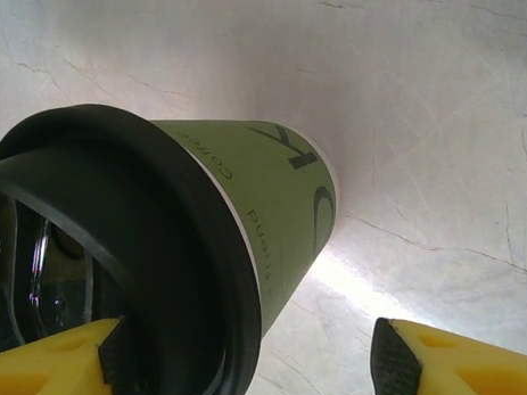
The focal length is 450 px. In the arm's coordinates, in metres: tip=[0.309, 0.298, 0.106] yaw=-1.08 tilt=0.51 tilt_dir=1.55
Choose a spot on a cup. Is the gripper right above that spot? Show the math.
Cup: pixel (264, 207)
Where the gripper would land: (258, 338)
Gap right in the picture ~ -0.009 m
Gap up in the picture ~ 0.021 m
Picture right, in the arm's axes = (cos(yaw), sin(yaw)) = (cos(-1.08), sin(-1.08)) = (0.471, -0.882)
Picture up, in the arm's axes = (-sin(yaw), cos(yaw)) = (0.882, 0.471)
Move = gap right * picture right + gap up * picture up = -0.009 * (0.471, -0.882) + 0.021 * (0.882, 0.471) = (0.014, 0.018) m
Target = tip + move = (0.309, 0.298) + (0.014, 0.018) = (0.323, 0.316) m
Distance to move = sqrt(0.014**2 + 0.018**2) = 0.023 m
Lined up (within 0.02 m)? 0.023 >= 0.02, so no
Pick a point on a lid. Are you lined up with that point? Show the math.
Lid: pixel (139, 241)
Where the gripper would land: (258, 338)
Gap right in the picture ~ -0.019 m
Gap up in the picture ~ 0.024 m
Picture right, in the arm's axes = (cos(yaw), sin(yaw)) = (cos(-1.08), sin(-1.08)) = (0.471, -0.882)
Picture up, in the arm's axes = (-sin(yaw), cos(yaw)) = (0.882, 0.471)
Move = gap right * picture right + gap up * picture up = -0.019 * (0.471, -0.882) + 0.024 * (0.882, 0.471) = (0.012, 0.028) m
Target = tip + move = (0.309, 0.298) + (0.012, 0.028) = (0.321, 0.326) m
Distance to move = sqrt(0.012**2 + 0.028**2) = 0.030 m
Lined up (within 0.02 m)? 0.030 >= 0.02, so no
